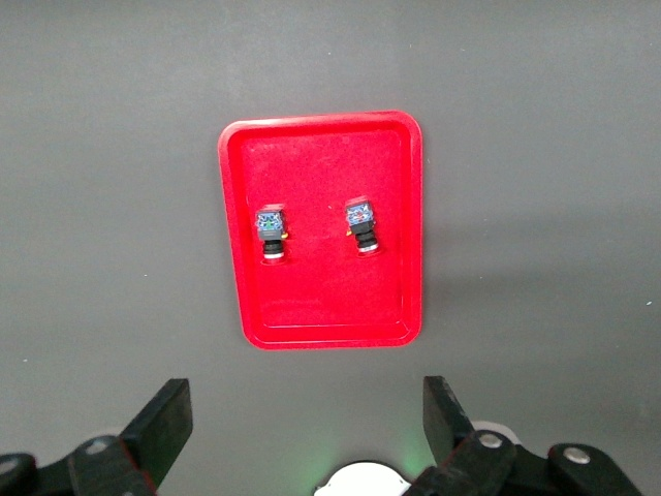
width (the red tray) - 26.5 cm.
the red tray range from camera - 60.3 cm.
